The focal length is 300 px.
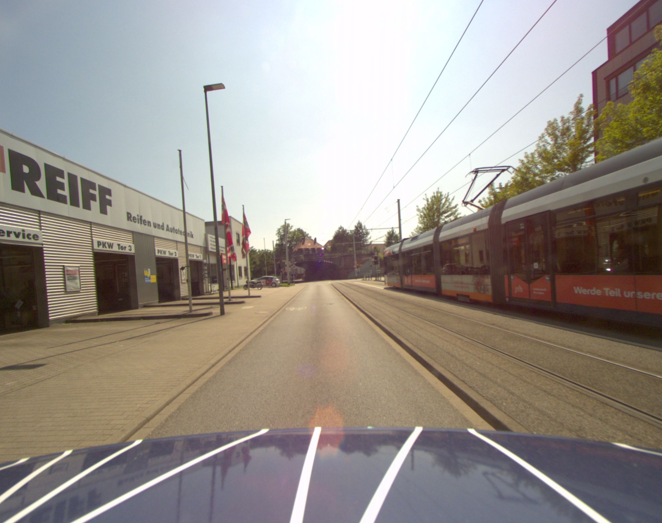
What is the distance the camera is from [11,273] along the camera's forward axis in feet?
58.3

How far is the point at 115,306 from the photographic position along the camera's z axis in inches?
629

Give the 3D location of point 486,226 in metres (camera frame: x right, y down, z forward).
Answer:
(4.81, -1.08, 9.66)

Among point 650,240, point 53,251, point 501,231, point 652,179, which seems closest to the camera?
point 652,179

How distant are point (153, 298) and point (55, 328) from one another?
678cm

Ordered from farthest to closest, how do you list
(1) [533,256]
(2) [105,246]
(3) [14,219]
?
(2) [105,246], (3) [14,219], (1) [533,256]

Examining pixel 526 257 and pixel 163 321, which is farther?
pixel 163 321

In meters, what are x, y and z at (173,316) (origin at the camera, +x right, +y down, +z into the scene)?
(-6.38, 2.25, 11.66)

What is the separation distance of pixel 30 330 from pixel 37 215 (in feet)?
14.6

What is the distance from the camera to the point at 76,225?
12167 millimetres

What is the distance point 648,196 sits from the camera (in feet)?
16.4

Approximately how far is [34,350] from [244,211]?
15.8 m

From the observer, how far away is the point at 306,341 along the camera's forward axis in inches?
298

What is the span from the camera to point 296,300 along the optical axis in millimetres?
18841

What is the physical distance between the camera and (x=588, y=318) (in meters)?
6.05

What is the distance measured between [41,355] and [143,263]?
1074 cm

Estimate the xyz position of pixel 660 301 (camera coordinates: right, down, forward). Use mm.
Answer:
(5065, 641, 4821)

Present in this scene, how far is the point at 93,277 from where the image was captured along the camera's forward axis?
500 inches

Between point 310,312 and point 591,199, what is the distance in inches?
387

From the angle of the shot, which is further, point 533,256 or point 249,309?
point 249,309

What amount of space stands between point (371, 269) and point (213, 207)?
196ft

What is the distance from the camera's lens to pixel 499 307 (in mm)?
8995

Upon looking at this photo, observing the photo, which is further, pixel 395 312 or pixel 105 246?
pixel 105 246
